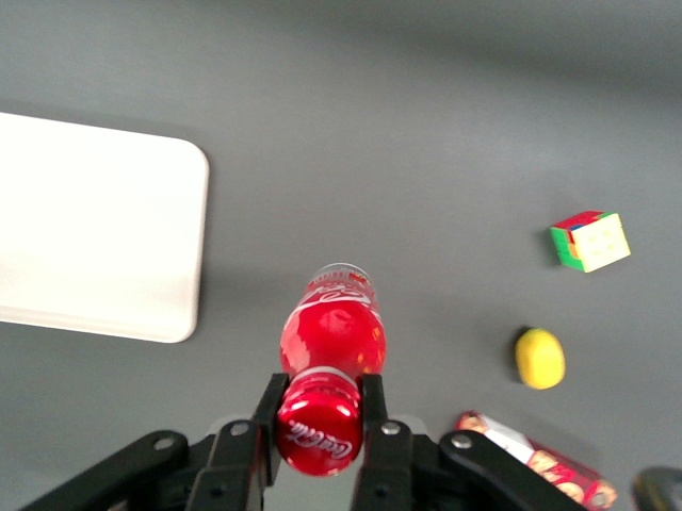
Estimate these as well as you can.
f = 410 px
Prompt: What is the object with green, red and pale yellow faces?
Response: It is a puzzle cube, like a Rubik's Cube.

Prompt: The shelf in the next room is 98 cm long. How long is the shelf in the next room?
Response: 98 cm

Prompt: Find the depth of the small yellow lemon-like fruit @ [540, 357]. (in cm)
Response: Somewhere near 49.7 cm.

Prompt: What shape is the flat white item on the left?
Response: Rectangular with rounded corners

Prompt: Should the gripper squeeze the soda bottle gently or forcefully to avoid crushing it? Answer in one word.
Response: Gently

